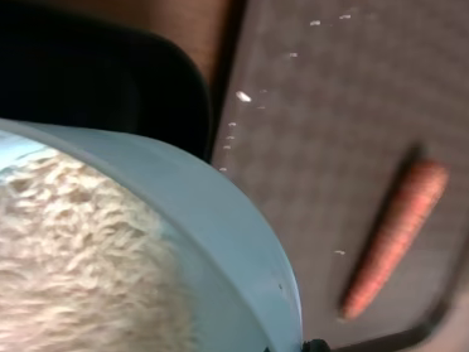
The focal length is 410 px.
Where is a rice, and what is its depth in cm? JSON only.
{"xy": [53, 327], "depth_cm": 11.5}
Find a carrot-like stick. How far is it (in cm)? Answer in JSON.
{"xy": [420, 189], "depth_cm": 27.2}
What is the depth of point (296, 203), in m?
0.237
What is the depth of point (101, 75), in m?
0.151
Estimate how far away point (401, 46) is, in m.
0.244
